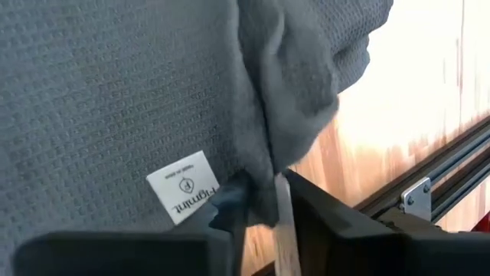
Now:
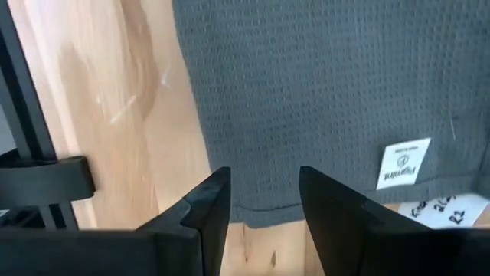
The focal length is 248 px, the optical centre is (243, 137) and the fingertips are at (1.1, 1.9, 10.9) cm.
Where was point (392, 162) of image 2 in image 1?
[173, 191]
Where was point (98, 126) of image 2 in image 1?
out of view
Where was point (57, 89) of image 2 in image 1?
out of view
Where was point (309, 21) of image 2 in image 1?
out of view
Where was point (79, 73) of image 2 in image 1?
out of view
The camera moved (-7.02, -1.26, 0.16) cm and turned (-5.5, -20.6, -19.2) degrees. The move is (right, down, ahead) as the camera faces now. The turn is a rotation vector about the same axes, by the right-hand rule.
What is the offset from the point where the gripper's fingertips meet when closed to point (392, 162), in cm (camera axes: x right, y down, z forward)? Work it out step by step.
Match in image 1: (173, 191)
Lens distortion: small
With the camera's turn undone = (173, 191) rotated by (5.5, 20.6, 19.2) degrees = (254, 155)
Shift in x = 254 - 392 = -138 px
Pixels from centre = 254 - 243 = 11 px
Depth = (focal length * move right - pixels from centre * move ahead) / shift = (248 * (-7.02) - 11 * 0.16) / (-138) = (-1740.96 - 1.76) / (-138) = -1742.72 / (-138) = 12.6 cm
Right of the camera = (x - centre x) * depth / focal length = (392 - 243) * 12.6 / 248 = 7.6 cm
Down from the camera = (y - centre y) * depth / focal length = (162 - 137) * 12.6 / 248 = 1.3 cm
Offset = (right, down, depth) - fingertips = (7.6, 1.3, 12.6) - (1.1, 1.9, 10.9) = (6.5, -0.6, 1.7) cm
Between the fingers? no
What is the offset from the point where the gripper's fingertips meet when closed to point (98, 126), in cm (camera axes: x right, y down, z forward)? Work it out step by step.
Match in image 1: out of view, so can't triangulate
Depth by eye ~ 14.5 cm
Right of the camera = (x - centre x) * depth / focal length = (98 - 243) * 14.5 / 248 = -8.5 cm
Down from the camera = (y - centre y) * depth / focal length = (126 - 137) * 14.5 / 248 = -0.6 cm
Offset = (right, down, depth) - fingertips = (-8.5, -0.6, 14.5) - (1.1, 1.9, 10.9) = (-9.6, -2.5, 3.6) cm
Between the fingers? no
